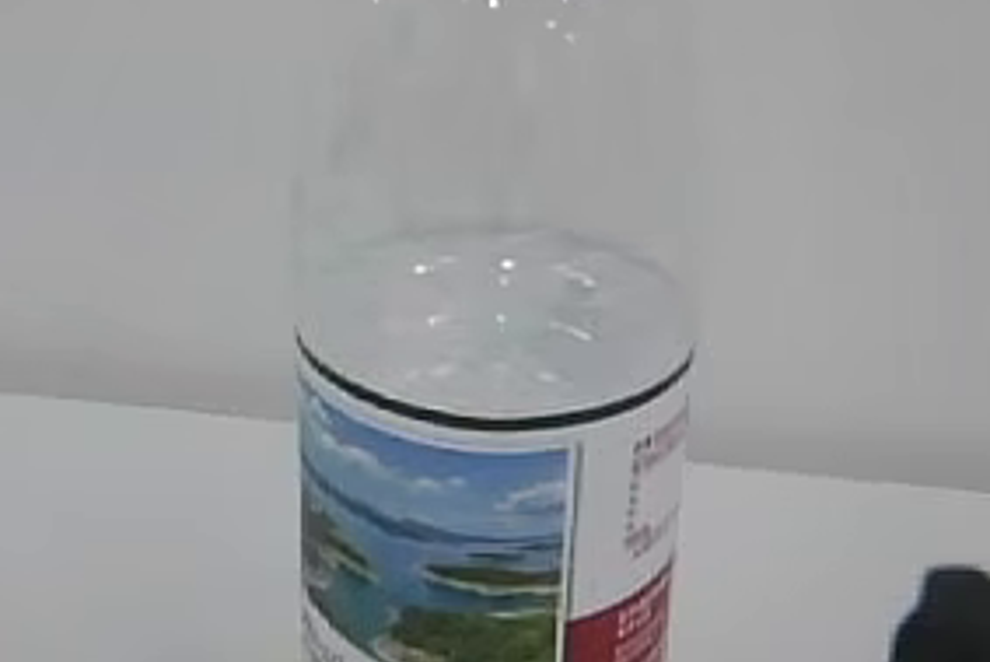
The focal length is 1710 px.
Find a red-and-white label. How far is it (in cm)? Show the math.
Pixel: (484, 565)
Edges: (303, 621), (663, 635)
Size in pixels = √((663 − 303)² + (635 − 621)²) = 360 px
True size ≈ 5.8 cm
Depth = focal length × true size ÷ size in pixels = 1710 × 5.8 ÷ 360 = 27.6 cm
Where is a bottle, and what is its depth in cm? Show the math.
Pixel: (491, 306)
Edges: (299, 336), (691, 331)
Size in pixels = √((691 − 299)² + (336 − 331)²) = 392 px
True size ≈ 5.8 cm
Depth = focal length × true size ÷ size in pixels = 1710 × 5.8 ÷ 392 = 25.3 cm
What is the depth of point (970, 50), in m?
0.427
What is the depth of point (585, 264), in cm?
24.3
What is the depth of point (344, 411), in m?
0.252
